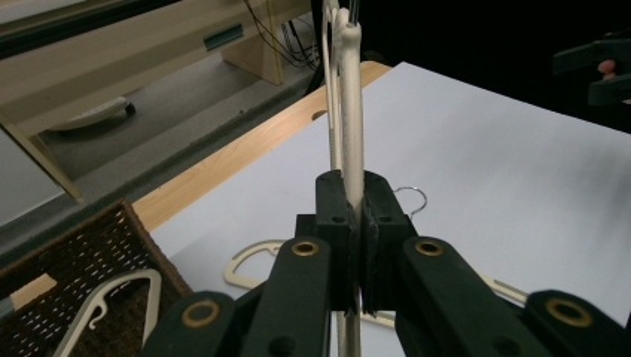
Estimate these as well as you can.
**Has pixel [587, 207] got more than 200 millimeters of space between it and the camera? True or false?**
true

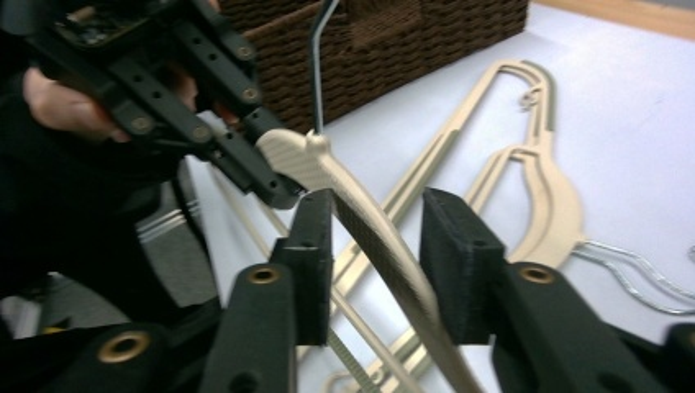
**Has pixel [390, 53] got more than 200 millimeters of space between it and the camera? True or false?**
true

